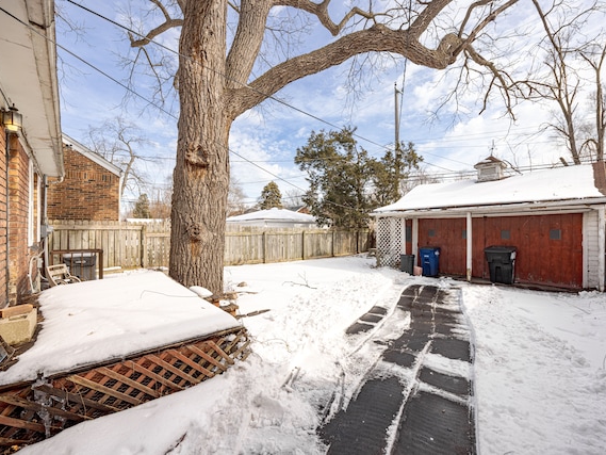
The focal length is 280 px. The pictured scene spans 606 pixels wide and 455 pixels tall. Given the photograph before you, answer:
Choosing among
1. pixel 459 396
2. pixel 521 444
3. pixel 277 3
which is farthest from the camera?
pixel 277 3

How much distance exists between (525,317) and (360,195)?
10.7 m

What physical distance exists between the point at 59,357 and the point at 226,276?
621 cm

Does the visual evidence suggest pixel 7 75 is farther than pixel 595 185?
No

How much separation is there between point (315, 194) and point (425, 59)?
10897 mm

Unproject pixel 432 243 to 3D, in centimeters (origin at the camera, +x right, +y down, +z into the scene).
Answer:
(451, 55, 962)

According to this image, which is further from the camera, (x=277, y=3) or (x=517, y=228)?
(x=517, y=228)

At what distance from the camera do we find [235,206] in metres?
39.1

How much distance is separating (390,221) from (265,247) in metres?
5.33

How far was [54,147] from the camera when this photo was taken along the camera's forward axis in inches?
196

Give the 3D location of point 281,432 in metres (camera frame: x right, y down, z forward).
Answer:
(-0.16, 1.55, 2.14)

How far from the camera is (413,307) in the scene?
5.47m

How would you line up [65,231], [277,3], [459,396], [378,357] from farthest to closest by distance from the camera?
[65,231] → [277,3] → [378,357] → [459,396]

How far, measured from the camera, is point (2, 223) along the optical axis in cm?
308

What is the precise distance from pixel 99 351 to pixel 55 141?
4153 mm

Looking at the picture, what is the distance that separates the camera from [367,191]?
14.9 metres

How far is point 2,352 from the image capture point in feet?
7.26

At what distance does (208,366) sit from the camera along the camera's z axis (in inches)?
111

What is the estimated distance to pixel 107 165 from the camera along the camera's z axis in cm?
1063

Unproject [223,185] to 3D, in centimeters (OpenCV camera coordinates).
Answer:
(-125, -66, 445)

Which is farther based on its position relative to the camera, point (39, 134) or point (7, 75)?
point (39, 134)

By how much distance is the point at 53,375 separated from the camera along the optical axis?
1924 millimetres

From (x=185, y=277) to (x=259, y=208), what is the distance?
3481cm
